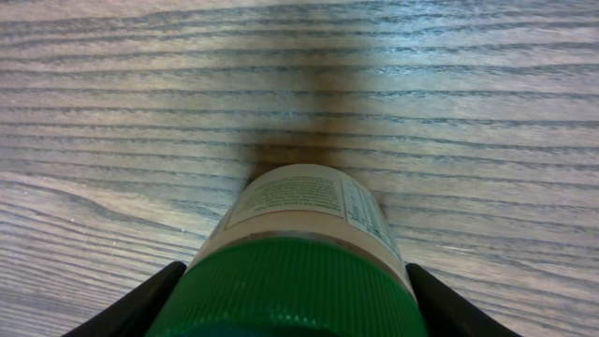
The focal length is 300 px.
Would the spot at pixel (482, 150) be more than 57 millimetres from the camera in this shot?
yep

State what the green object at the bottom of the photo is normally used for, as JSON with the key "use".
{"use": "closing a container"}

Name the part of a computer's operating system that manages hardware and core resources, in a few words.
The kernel

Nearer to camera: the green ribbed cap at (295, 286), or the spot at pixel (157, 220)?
the green ribbed cap at (295, 286)

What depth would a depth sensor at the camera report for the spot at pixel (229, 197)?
roughly 136 millimetres

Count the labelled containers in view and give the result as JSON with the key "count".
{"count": 1}

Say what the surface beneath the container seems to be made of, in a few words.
Wood, or a wood-look material

